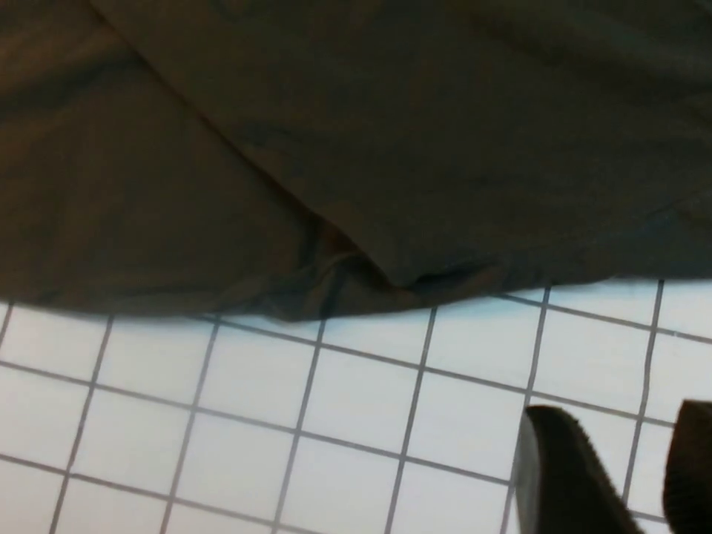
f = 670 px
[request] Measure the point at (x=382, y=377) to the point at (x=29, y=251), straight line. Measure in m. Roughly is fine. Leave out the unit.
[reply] 0.18
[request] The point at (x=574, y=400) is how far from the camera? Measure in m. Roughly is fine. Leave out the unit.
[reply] 0.29
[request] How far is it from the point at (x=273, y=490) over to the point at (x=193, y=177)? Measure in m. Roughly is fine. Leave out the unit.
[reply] 0.15
